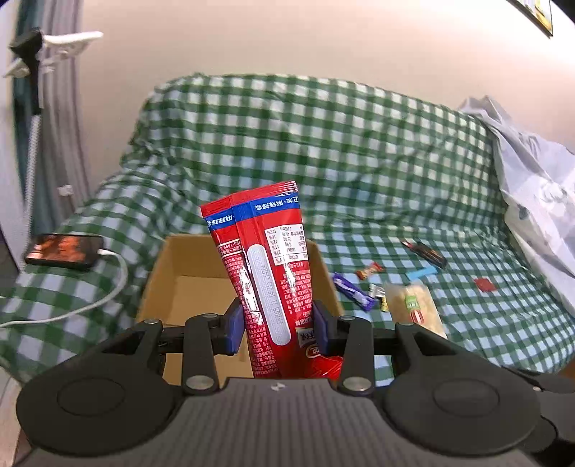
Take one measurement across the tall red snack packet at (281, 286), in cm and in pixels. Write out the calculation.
Physical span ≈ 2.8 cm
Opposite edges: (257, 293), (310, 279)
Span in pixels = √((310 − 257)² + (293 − 279)²) = 55 px
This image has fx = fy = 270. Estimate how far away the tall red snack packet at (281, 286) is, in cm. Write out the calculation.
Depth = focal length × physical span ÷ span in pixels = 270 × 2.8 ÷ 55 = 13.7 cm
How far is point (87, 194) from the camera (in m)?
0.899
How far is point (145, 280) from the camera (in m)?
0.494
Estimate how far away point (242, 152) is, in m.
0.727
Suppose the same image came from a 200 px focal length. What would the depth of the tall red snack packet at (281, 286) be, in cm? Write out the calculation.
Depth = focal length × physical span ÷ span in pixels = 200 × 2.8 ÷ 55 = 10.2 cm
